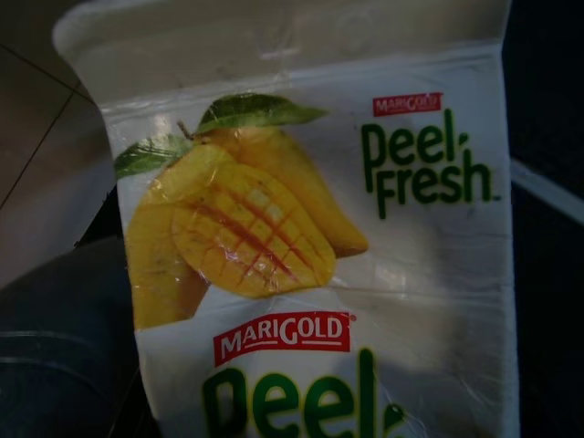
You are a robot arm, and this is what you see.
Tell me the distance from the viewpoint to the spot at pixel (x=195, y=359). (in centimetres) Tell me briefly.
The depth is 6.5 centimeters.
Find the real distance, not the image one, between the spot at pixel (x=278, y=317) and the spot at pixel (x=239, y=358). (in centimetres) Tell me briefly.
Roughly 1.0 centimeters.
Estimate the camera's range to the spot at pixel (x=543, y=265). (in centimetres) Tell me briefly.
Maybe 8.7 centimeters.
